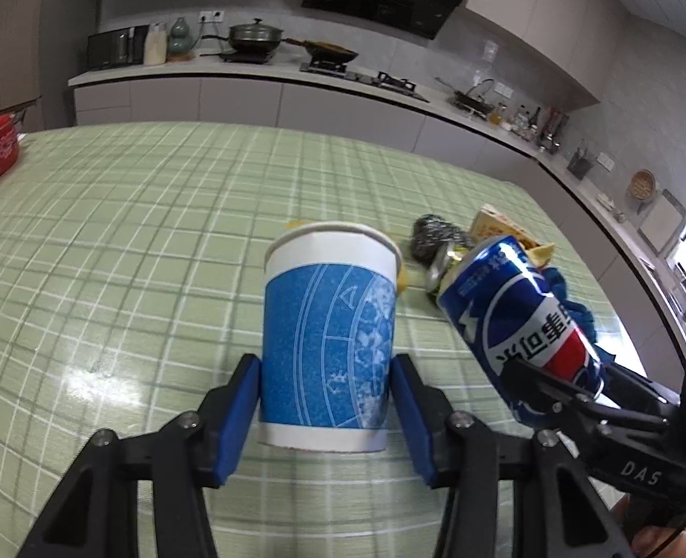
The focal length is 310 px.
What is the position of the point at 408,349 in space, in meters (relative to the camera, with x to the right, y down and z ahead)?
(0.053, 0.057, 0.239)

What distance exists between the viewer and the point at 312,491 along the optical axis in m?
0.15

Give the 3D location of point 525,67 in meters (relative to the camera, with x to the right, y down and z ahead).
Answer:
(1.463, -1.638, 1.638)

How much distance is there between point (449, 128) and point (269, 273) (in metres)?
1.79

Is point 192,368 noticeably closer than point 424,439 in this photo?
No

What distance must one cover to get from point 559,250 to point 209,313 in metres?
0.59

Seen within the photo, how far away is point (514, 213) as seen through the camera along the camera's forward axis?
1.709 feet

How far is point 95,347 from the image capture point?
0.526ft

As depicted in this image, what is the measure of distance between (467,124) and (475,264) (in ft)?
5.92

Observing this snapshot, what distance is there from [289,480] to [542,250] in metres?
0.32

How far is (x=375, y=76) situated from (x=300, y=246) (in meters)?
2.02

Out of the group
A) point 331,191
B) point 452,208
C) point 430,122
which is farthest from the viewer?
point 430,122

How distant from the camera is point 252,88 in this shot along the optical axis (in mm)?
1304

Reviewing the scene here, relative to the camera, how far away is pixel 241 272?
24.7 cm

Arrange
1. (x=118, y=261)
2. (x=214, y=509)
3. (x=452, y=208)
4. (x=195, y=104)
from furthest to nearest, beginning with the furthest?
(x=195, y=104) → (x=452, y=208) → (x=118, y=261) → (x=214, y=509)

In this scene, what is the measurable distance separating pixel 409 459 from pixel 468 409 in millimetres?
69

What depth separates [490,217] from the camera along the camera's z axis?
33.9 centimetres

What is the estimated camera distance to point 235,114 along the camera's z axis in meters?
1.39

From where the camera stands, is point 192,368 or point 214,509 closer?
point 214,509

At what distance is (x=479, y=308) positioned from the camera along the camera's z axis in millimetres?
146

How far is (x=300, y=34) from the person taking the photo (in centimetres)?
151.6

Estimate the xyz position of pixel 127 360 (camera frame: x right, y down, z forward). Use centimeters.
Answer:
(-14.5, 5.5, 16.5)

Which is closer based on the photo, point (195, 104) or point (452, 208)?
point (452, 208)
